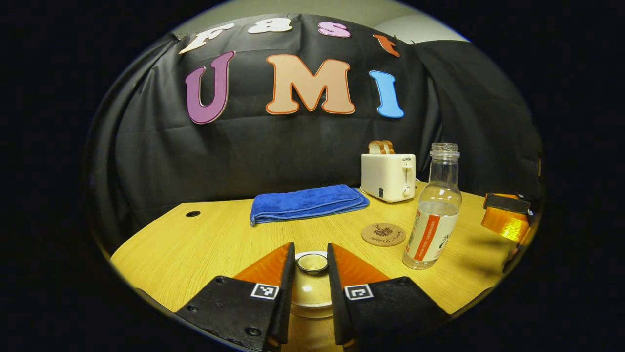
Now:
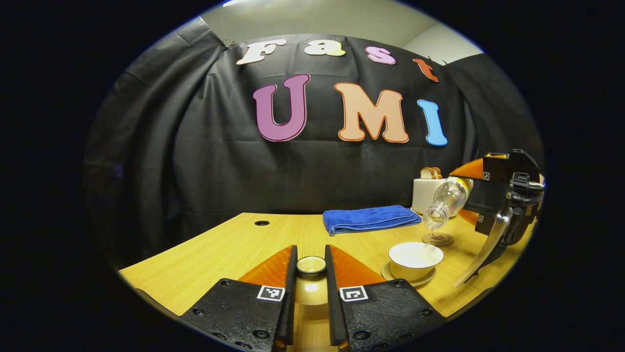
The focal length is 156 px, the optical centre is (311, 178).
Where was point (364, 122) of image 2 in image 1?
[299, 93]
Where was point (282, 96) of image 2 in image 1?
[210, 76]
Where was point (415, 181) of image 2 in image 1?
[362, 156]
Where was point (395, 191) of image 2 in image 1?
[341, 169]
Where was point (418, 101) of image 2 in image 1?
[370, 72]
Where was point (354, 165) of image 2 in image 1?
[287, 142]
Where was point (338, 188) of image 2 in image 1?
[271, 169]
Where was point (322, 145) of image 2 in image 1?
[250, 122]
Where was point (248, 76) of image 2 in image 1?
[185, 62]
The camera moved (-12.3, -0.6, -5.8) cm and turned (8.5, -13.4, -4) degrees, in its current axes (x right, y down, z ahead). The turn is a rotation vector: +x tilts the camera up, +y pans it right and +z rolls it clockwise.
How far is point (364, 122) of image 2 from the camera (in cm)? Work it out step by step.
Match in image 1: (299, 93)
Lens distortion: too large to triangulate
Depth by eye ≈ 57.6 cm
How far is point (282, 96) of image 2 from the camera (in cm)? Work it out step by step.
Match in image 1: (210, 76)
Lens distortion: too large to triangulate
Depth by eye ≈ 54.6 cm
